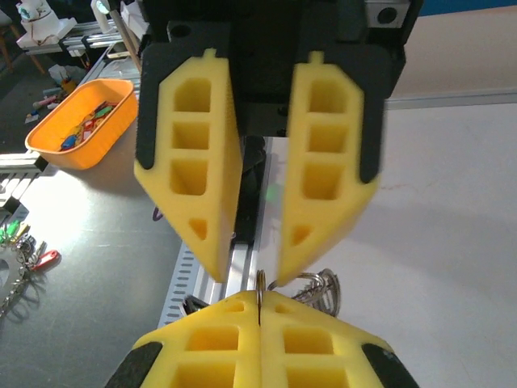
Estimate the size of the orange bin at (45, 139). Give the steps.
Actual span: about 25.0 cm
Edge pixels: (49, 162), (129, 82)
Apparent span = sqrt((129 - 49)^2 + (162 - 82)^2) = 113 px
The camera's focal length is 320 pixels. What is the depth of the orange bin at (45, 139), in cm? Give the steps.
Depth = focal length * actual span / apparent span = 320 * 25.0 / 113 = 70.8 cm
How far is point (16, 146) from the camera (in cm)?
222.9
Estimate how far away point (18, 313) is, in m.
0.484
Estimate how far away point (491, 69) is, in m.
0.648
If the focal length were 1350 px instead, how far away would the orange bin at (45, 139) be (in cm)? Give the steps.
Depth = focal length * actual span / apparent span = 1350 * 25.0 / 113 = 298.7 cm
